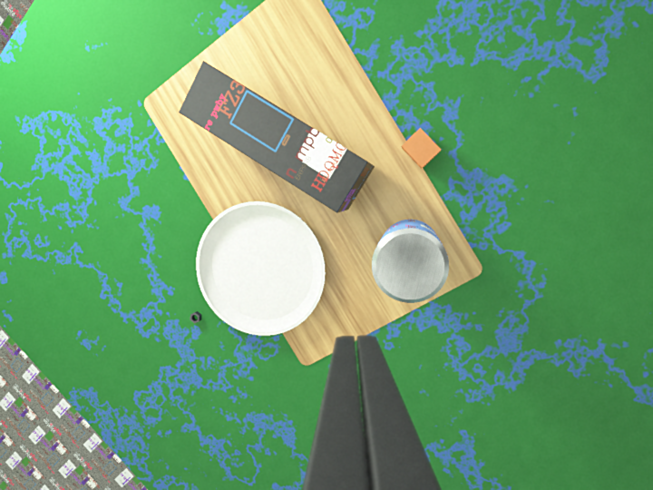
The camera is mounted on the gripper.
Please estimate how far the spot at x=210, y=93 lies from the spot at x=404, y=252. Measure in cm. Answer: Approximately 25.2 centimetres.
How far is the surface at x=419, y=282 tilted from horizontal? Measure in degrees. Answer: Approximately 0 degrees.
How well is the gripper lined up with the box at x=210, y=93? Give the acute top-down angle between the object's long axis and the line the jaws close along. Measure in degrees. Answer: Approximately 32 degrees.
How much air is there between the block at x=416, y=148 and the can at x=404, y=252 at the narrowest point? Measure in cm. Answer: Approximately 5.7 centimetres.
